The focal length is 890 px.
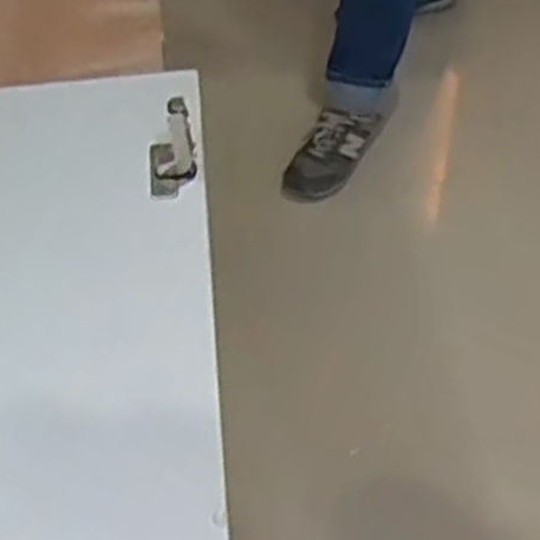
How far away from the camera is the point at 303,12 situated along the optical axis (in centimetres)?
212.8

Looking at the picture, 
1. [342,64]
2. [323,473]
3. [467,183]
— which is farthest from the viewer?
[467,183]

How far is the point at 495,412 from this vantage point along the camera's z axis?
1.915 metres

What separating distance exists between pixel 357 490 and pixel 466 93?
1105mm

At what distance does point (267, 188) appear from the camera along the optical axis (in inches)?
81.27

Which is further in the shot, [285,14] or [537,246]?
[285,14]

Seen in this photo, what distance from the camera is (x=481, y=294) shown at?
6.395 feet

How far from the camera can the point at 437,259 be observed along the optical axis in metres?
2.027

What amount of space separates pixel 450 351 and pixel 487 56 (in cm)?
66.8

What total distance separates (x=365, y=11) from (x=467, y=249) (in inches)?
23.04

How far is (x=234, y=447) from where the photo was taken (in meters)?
1.275

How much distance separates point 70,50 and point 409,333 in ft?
4.198

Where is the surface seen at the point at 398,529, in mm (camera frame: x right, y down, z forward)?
(185, 372, 1251)

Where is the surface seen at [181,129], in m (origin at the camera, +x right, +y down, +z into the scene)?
(-0.068, -0.107, 0.683)

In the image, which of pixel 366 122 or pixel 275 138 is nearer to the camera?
pixel 366 122

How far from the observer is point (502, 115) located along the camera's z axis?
2.004 metres

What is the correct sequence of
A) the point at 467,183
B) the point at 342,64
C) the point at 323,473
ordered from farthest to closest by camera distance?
the point at 467,183, the point at 342,64, the point at 323,473

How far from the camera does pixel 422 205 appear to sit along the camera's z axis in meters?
2.029

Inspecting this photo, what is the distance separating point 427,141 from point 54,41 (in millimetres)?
1294

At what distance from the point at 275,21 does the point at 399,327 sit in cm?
77.7

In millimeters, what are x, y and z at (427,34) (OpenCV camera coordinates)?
(360, -537, 2070)

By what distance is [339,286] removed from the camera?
2.082m

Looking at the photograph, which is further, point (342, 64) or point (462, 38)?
point (462, 38)
